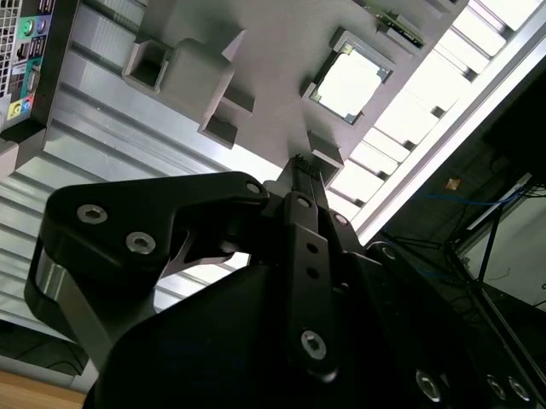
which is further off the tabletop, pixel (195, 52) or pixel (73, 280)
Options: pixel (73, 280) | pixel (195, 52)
pixel (73, 280)
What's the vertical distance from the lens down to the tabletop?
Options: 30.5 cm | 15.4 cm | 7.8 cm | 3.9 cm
30.5 cm
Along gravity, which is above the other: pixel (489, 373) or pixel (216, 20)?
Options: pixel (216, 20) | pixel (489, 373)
pixel (489, 373)
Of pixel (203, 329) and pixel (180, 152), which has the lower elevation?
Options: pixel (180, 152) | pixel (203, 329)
pixel (180, 152)
